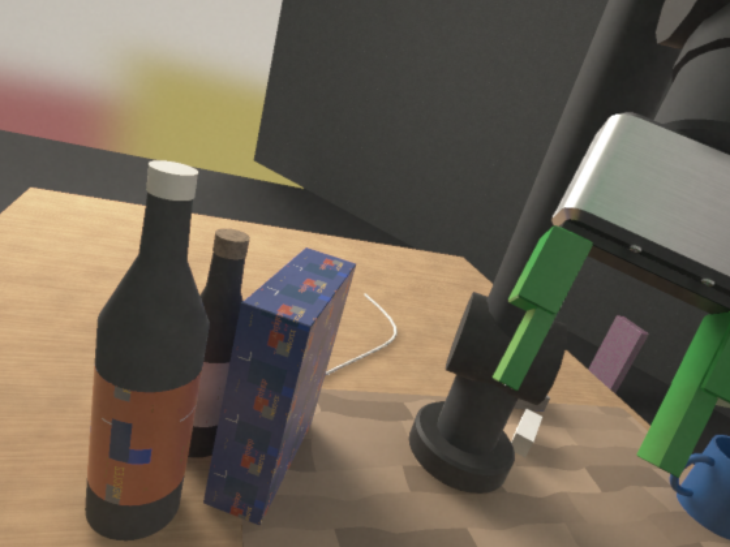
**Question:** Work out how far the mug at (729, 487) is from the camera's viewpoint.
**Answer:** 58 centimetres

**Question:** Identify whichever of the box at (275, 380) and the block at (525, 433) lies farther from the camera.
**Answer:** The block

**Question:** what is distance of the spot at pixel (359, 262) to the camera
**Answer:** 112 centimetres

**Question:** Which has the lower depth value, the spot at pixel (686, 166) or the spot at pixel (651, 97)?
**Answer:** The spot at pixel (686, 166)

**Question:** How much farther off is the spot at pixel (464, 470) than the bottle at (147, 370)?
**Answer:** 20 centimetres

